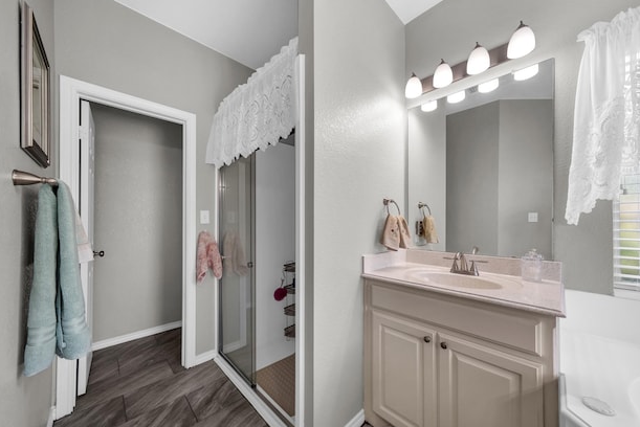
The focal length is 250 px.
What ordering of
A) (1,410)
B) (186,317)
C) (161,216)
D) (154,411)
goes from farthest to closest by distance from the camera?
1. (161,216)
2. (186,317)
3. (154,411)
4. (1,410)

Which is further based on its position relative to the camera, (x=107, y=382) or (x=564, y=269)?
(x=107, y=382)

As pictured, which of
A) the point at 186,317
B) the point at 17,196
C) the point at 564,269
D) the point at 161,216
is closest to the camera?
the point at 17,196

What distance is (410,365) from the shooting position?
125cm

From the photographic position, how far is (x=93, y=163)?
2.12 metres

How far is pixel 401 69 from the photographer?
188 centimetres

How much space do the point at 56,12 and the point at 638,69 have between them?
9.91 feet

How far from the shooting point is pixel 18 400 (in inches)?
34.4

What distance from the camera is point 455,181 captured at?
1.68 meters

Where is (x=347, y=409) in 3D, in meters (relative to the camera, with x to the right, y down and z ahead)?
(0.15, 1.09, 1.36)

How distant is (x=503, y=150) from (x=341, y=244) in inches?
44.0

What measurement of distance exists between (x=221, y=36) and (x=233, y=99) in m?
0.67

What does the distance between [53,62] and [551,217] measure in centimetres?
295

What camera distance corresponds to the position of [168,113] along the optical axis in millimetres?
1972

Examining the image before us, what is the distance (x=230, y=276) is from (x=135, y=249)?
4.01 feet

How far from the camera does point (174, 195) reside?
279cm

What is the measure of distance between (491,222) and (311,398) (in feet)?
4.64

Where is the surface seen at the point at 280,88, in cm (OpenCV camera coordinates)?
(-23, -72, 144)

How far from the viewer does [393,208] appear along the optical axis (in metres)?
1.75

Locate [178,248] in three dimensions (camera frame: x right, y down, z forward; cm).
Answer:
(-160, 40, 283)

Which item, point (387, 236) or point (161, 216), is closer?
point (387, 236)

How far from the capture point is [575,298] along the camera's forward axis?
1180mm

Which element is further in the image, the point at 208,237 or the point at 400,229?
the point at 208,237
